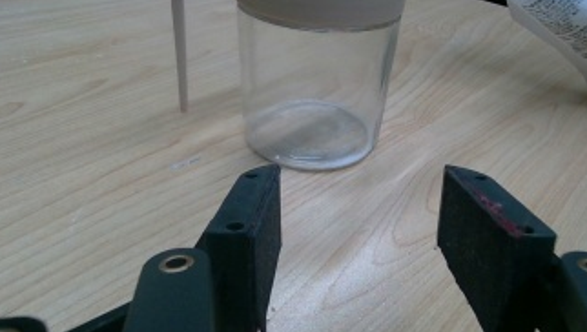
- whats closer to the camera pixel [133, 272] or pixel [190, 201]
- pixel [133, 272]
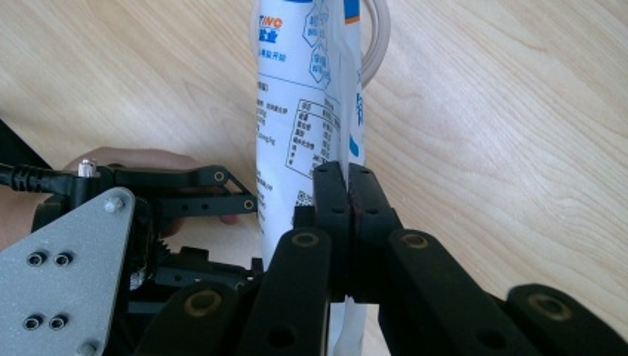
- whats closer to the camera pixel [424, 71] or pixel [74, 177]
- pixel [74, 177]
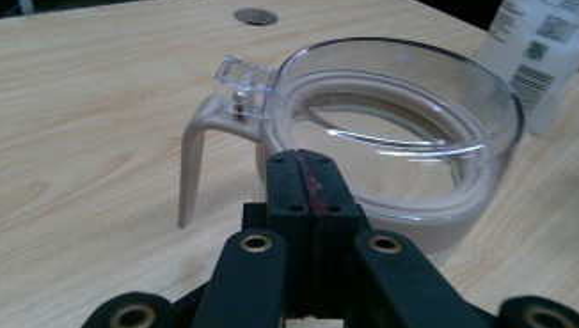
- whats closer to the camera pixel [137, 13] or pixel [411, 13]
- pixel [137, 13]
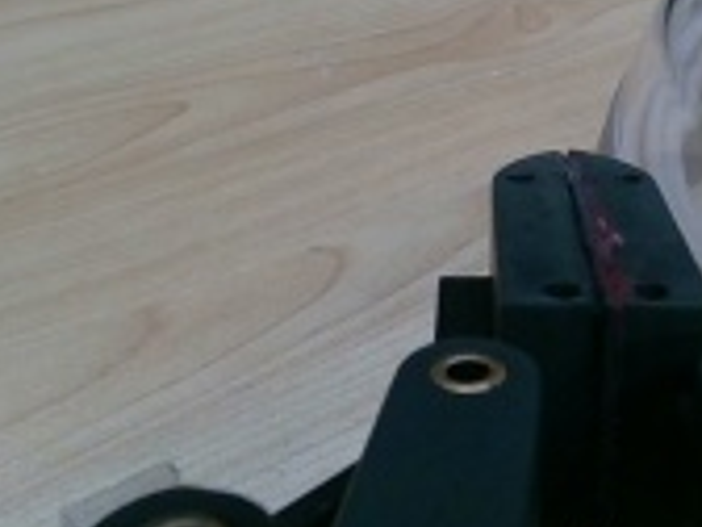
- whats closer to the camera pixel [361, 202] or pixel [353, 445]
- pixel [353, 445]
